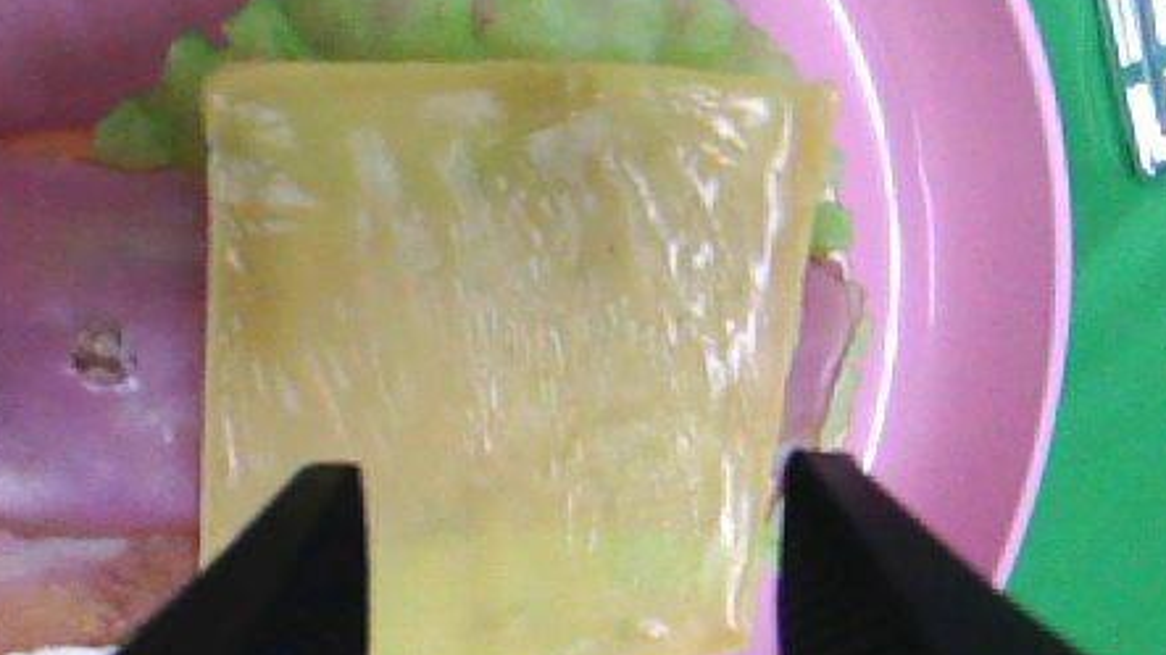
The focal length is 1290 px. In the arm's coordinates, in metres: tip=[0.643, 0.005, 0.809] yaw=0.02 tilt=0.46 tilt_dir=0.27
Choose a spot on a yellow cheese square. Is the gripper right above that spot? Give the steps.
Yellow cheese square: pixel (504, 285)
Where the gripper would land: (405, 385)
Error right in the image ≈ 0.013 m
Error up in the image ≈ 0.011 m
Image right, in the arm's axes = (cos(yaw), sin(yaw)) = (cos(0.02), sin(0.02)) = (1.000, 0.020)
Image up, in the arm's axes = (-sin(yaw), cos(yaw)) = (-0.020, 1.000)
Move = error right × image right + error up × image up = 0.013 × (1.000, 0.020) + 0.011 × (-0.020, 1.000) = (0.013, 0.011) m
Target = tip + move = (0.643, 0.005) + (0.013, 0.011) = (0.656, 0.016) m
Distance to move = √(0.013² + 0.011²) = 0.017 m
Lined up (within 0.02 m)? 0.017 < 0.02, so yes
